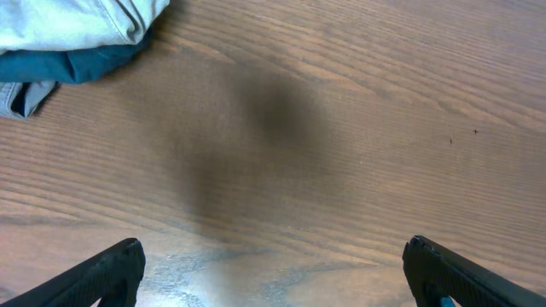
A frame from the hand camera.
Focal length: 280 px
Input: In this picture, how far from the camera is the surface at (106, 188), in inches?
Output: 9.6 inches
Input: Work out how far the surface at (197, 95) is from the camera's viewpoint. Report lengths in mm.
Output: 281 millimetres
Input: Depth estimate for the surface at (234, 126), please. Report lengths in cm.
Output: 27.8 centimetres
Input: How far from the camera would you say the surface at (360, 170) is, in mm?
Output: 287 millimetres
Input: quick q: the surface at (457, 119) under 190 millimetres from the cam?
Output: nope
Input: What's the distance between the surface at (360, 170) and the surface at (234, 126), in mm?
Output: 137 millimetres
